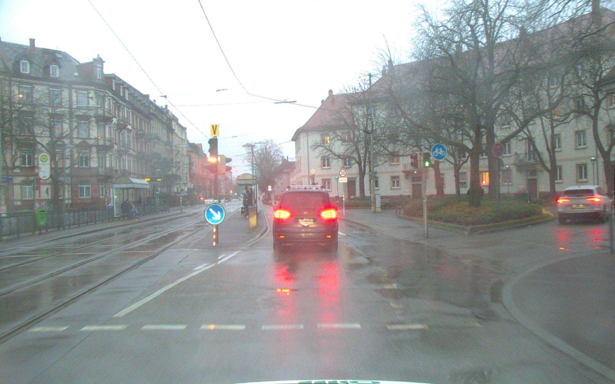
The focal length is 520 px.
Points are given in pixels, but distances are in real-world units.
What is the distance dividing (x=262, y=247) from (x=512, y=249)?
7.16 metres

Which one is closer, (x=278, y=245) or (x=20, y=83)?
(x=278, y=245)

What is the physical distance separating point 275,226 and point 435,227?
880 cm

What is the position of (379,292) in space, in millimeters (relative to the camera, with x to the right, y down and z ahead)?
(1071, 1586, 8296)

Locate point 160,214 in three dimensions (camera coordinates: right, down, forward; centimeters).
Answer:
(-460, 74, 1564)

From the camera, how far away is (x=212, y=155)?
16.3m

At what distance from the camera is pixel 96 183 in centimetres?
6670

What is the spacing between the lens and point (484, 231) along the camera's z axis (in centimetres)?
1988

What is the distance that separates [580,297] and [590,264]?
10.9 ft

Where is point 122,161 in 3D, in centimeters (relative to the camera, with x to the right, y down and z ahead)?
(-2834, -386, 7729)

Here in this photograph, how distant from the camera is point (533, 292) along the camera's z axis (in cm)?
781

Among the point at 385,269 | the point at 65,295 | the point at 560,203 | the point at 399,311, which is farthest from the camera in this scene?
the point at 560,203

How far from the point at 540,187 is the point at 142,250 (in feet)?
157

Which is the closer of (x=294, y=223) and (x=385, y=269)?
(x=385, y=269)

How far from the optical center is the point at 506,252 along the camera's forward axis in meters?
12.7

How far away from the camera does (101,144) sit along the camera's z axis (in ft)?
218

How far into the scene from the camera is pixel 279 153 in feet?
53.7

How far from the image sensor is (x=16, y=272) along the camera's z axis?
1601cm

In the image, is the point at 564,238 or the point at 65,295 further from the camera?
the point at 564,238

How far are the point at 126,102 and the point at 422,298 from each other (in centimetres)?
7817

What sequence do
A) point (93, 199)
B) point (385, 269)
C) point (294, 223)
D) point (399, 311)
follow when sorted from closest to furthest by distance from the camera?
point (399, 311) < point (385, 269) < point (294, 223) < point (93, 199)

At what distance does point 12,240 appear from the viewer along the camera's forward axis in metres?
16.0

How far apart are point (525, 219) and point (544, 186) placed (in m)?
33.4
